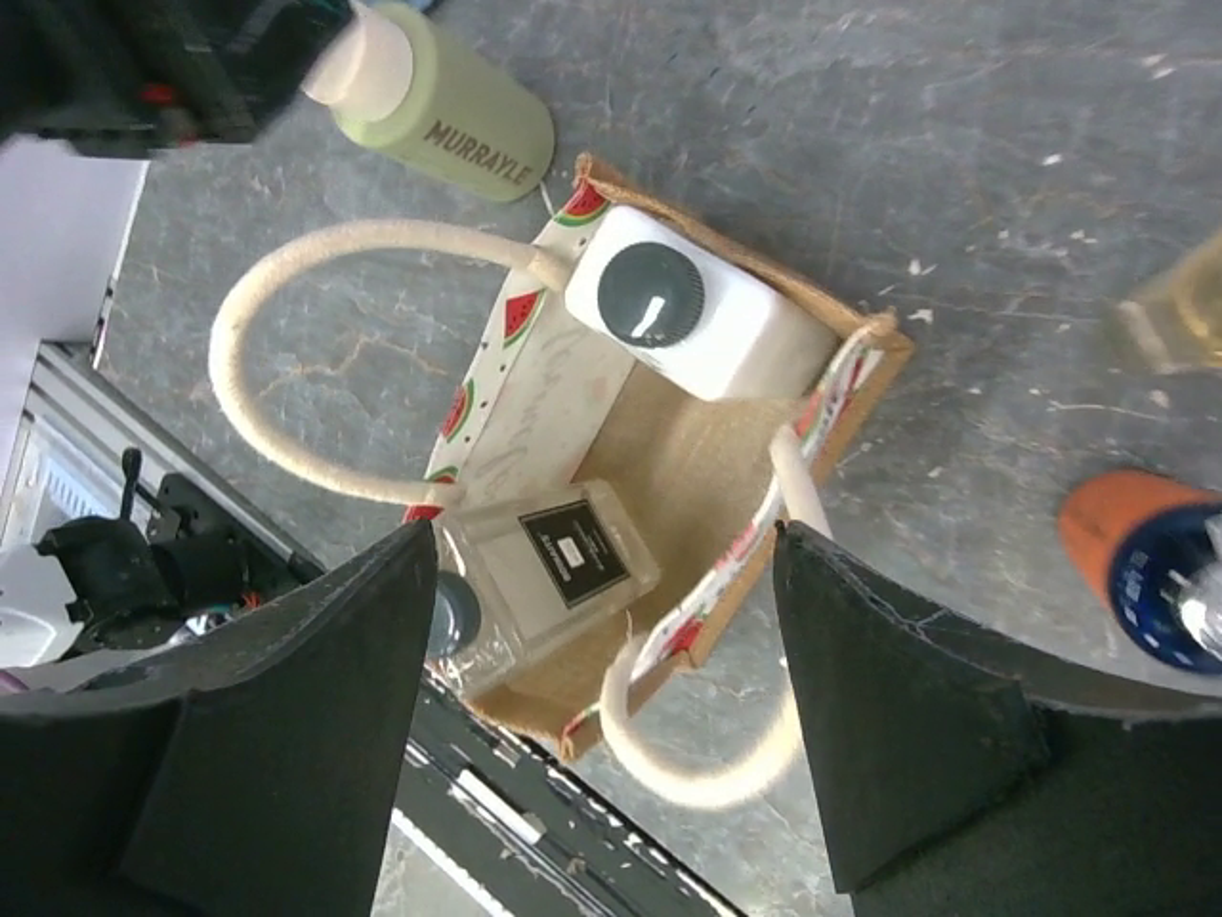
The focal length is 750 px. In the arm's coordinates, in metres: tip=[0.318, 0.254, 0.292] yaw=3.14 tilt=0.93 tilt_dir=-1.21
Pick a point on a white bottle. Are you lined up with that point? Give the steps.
White bottle: pixel (690, 314)
Going straight down, the gripper lands at: (824, 470)
Offset right in the picture ≈ -0.019 m
Offset up in the picture ≈ 0.061 m
Picture right, in the arm's axes = (cos(yaw), sin(yaw)) = (cos(3.14), sin(3.14)) = (-1.000, 0.002)
Picture up, in the arm's axes = (-sin(yaw), cos(yaw)) = (-0.002, -1.000)
Move = offset right × picture right + offset up × picture up = -0.019 × (-1.000, 0.002) + 0.061 × (-0.002, -1.000) = (0.019, -0.061) m
New position = tip + move = (0.318, 0.254) + (0.019, -0.061) = (0.337, 0.193) m
Distance to move = √(0.019² + (-0.061)²) = 0.064 m
Lined up (within 0.02 m)? 0.064 ≥ 0.02, so no
